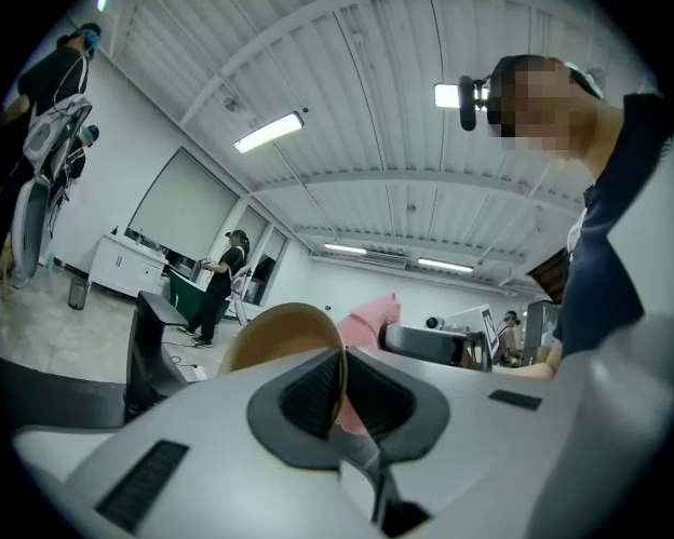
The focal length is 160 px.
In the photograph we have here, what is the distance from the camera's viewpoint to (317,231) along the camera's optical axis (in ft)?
14.58

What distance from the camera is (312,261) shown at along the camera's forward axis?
5682 millimetres

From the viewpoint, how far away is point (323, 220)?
3.94m

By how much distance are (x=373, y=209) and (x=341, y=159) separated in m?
1.14

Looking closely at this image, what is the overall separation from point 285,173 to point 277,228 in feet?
6.53

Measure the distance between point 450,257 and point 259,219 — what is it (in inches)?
190.31

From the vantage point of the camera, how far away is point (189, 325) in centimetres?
179.6

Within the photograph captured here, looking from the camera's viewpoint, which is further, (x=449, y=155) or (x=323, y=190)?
(x=323, y=190)

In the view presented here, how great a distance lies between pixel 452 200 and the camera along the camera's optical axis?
6.709ft

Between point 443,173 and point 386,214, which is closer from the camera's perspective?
point 443,173

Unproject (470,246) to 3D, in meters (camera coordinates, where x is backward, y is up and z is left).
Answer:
(-2.847, 0.467, -2.791)

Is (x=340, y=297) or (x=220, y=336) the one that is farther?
(x=340, y=297)

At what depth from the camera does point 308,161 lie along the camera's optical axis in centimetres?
225.0

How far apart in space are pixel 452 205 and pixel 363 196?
4.803 ft

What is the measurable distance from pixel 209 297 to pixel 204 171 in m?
2.54

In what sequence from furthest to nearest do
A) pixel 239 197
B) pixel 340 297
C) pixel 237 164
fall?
pixel 340 297, pixel 239 197, pixel 237 164

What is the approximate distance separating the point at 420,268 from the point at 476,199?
9.411 ft

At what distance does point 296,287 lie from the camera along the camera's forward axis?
541.2cm

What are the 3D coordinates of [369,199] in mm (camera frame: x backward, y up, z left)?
(-2702, 1236, -580)

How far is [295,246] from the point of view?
5065 mm

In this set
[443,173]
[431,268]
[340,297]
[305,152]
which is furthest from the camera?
[340,297]

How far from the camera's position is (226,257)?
1790 millimetres

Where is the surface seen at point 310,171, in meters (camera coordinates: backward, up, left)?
(-2.449, 1.639, 0.439)
